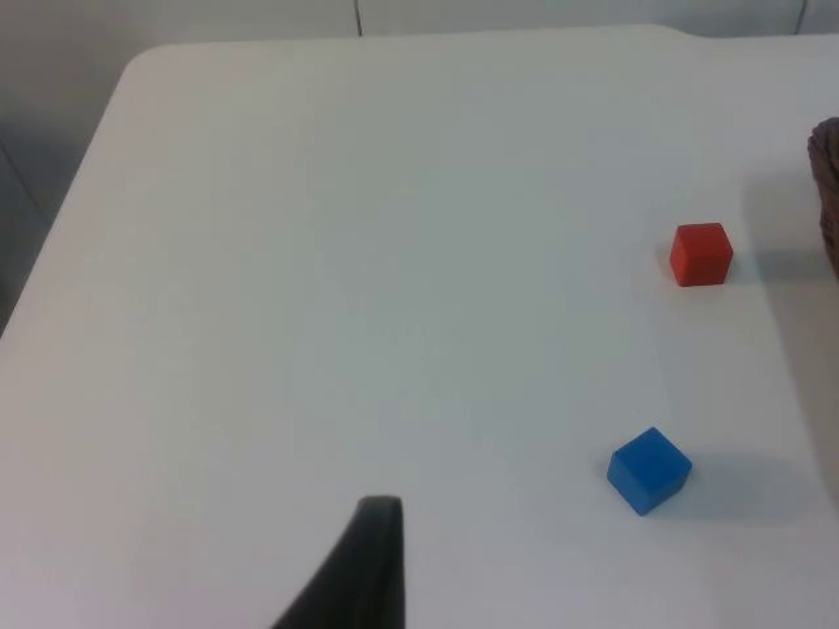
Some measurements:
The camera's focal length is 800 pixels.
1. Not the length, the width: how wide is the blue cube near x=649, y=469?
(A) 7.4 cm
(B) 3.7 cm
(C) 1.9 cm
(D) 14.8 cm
B
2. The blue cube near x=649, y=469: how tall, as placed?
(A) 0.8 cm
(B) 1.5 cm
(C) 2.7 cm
C
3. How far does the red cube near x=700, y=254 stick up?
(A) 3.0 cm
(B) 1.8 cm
A
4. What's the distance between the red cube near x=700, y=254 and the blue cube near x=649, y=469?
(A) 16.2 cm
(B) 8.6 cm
A
